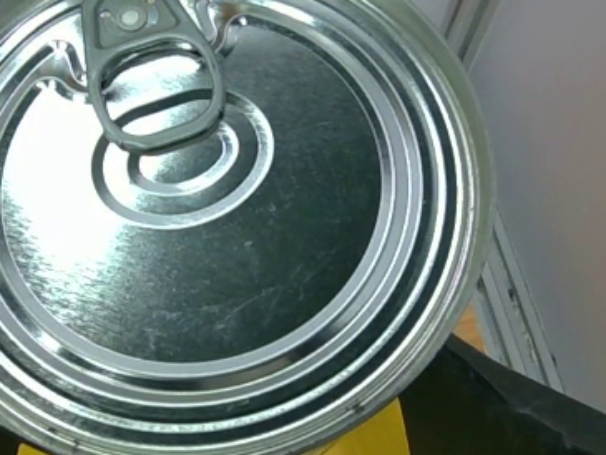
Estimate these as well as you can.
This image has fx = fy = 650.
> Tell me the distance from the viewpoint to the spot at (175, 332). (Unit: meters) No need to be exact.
In this image, the depth of the spot at (175, 332) is roughly 0.08 m.
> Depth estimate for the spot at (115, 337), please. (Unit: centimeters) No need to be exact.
From the lens, the spot at (115, 337) is about 8 cm away.
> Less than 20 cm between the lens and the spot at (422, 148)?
yep
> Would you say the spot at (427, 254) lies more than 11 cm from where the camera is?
nope
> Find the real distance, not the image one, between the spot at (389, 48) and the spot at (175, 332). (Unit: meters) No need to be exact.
As the crow flies, the spot at (389, 48) to the spot at (175, 332) is 0.05 m.
